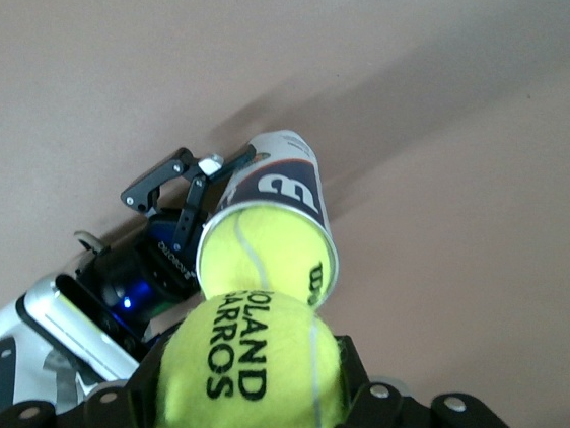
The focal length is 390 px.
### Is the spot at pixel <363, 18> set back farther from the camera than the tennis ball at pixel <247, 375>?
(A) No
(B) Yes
B

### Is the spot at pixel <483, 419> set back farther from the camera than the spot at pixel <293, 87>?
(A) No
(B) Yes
A

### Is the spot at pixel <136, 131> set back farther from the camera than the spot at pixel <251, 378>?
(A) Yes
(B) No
A

